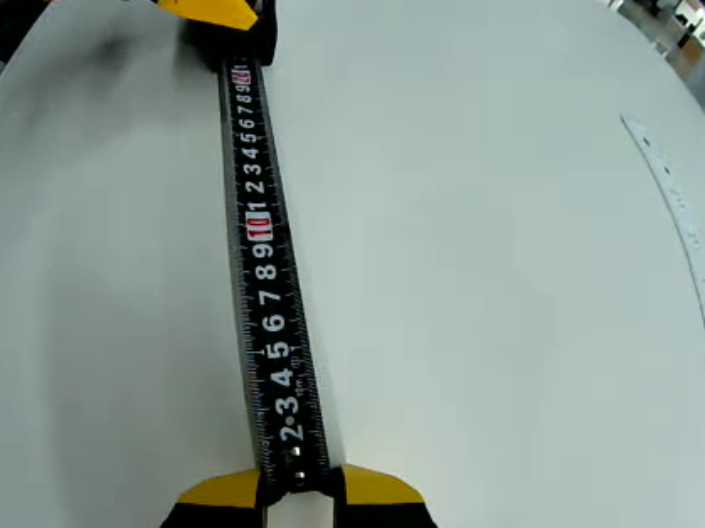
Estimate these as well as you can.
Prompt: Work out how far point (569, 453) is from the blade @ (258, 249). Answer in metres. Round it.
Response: 0.18 m

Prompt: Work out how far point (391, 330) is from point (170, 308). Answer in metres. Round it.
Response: 0.09 m

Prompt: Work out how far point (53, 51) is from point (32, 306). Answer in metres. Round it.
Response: 0.25 m

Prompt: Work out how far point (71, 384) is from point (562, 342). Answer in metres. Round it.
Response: 0.24 m

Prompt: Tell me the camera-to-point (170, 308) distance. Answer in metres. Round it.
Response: 0.13 m

